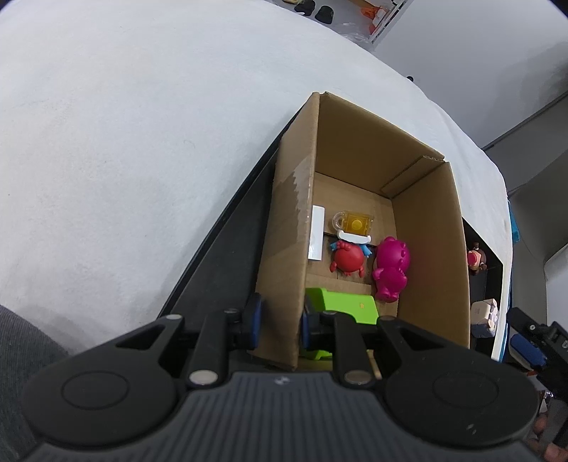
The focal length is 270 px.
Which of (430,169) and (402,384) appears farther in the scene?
(430,169)

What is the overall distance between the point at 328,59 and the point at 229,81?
205 millimetres

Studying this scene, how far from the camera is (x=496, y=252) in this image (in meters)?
0.385

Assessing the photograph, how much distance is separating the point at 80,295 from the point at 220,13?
1.555 feet

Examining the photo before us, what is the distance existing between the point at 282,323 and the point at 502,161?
1.609 meters

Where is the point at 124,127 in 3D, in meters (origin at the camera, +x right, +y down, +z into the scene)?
(-0.161, -0.114, 0.221)

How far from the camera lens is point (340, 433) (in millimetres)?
42

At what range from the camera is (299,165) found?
0.549 ft

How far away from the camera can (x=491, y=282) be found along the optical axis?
1.130ft

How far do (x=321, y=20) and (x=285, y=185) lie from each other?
66.79 inches

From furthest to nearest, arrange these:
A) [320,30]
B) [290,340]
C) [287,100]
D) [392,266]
1. [320,30]
2. [287,100]
3. [392,266]
4. [290,340]

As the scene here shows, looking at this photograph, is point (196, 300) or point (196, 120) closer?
point (196, 300)

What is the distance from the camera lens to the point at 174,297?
0.630 feet

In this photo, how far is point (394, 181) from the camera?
257 mm

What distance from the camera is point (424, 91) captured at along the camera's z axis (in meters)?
1.189

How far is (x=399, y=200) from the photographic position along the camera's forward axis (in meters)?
0.274

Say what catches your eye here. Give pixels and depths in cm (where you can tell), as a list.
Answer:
- green block (341, 306)
- white charger block (316, 235)
- open cardboard box (430, 249): 22.5 cm
- clear yellow mug toy (355, 222)

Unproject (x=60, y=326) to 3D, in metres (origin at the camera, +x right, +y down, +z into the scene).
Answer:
(-0.184, 0.073, 0.154)
